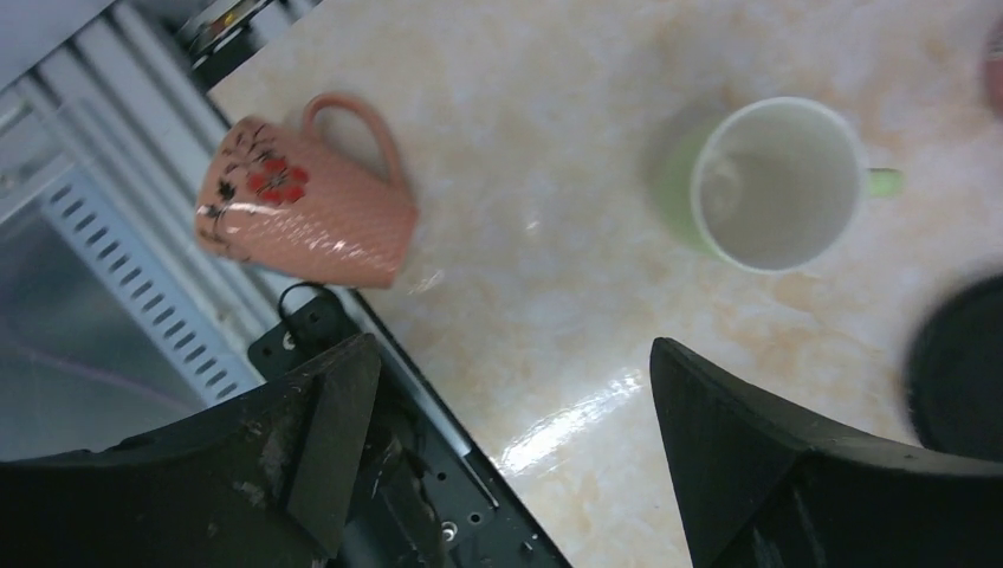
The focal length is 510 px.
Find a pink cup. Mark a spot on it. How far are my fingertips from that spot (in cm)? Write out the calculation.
Where the fingertips would meet: at (510, 350), depth ~ 14.9 cm
Pink cup: at (302, 208), depth ~ 25.8 cm
Forward = object depth - fingertip depth = 25.8 - 14.9 = 10.9 cm
Right of the fingertips ~ -10.5 cm
Down from the fingertips ~ -5.7 cm
Total distance = sqrt(forward**2 + right**2 + down**2) = sqrt(10.9**2 + (-10.5)**2 + (-5.7)**2) = 16.2 cm
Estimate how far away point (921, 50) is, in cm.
32.1
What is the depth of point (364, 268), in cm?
28.2
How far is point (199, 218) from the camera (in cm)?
25.1
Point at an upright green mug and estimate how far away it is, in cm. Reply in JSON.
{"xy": [775, 184], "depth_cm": 31.0}
